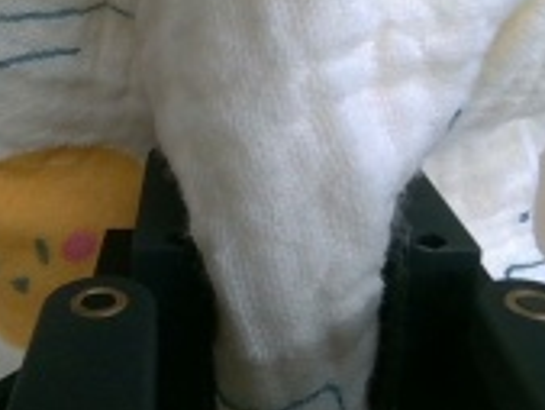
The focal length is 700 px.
[INFO] pixel (37, 8) depth (from camera): 0.09 metres
[INFO] pixel (53, 150) depth (from camera): 0.10 metres
[INFO] measured depth of pixel (159, 1): 0.08 metres
[INFO] depth at pixel (79, 353): 0.06 metres
[INFO] sensor-to-pixel (391, 398) distance: 0.08 metres
